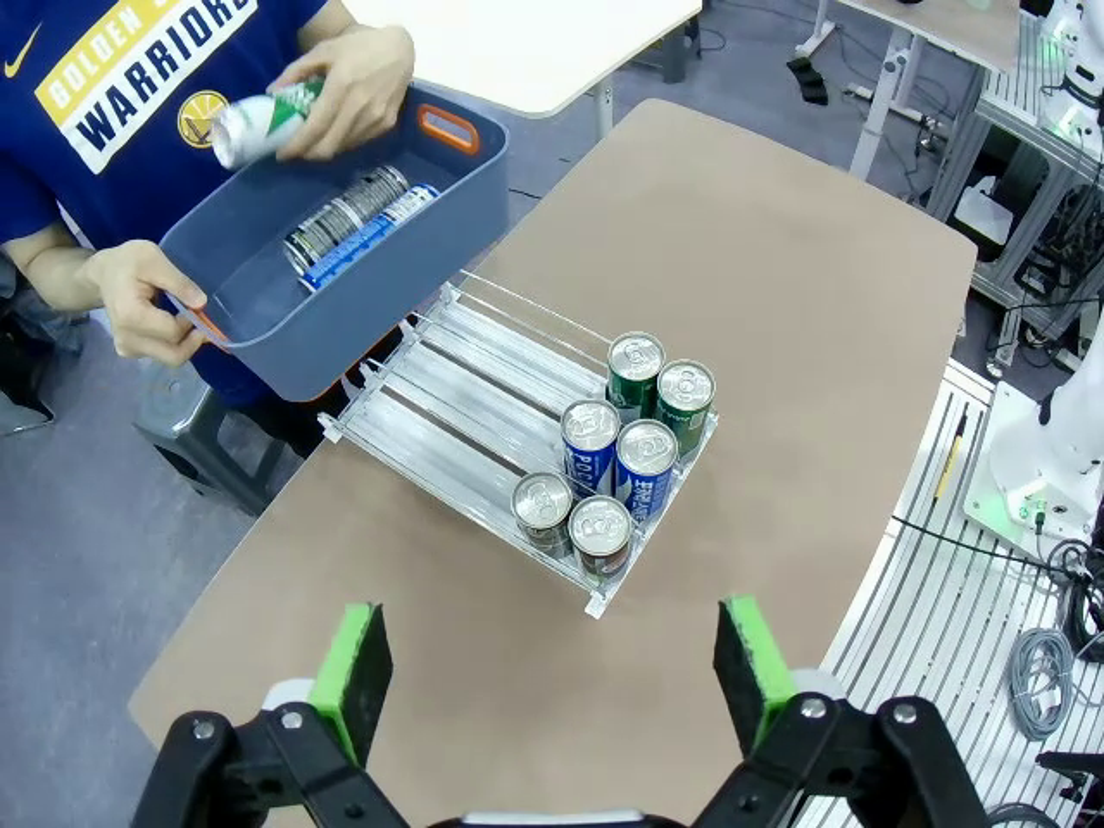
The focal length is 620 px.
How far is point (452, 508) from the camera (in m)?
0.654
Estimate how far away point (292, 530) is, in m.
0.656
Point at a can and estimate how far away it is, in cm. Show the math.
Pixel: (646, 444)
Endpoints: (616, 470), (671, 470)
Apparent size = 671 − 616 = 55 px
Actual size ≈ 4.6 cm
Depth = focal length × actual size / apparent size = 620 × 4.6 / 55 = 51.9 cm
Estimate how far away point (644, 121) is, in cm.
92.0
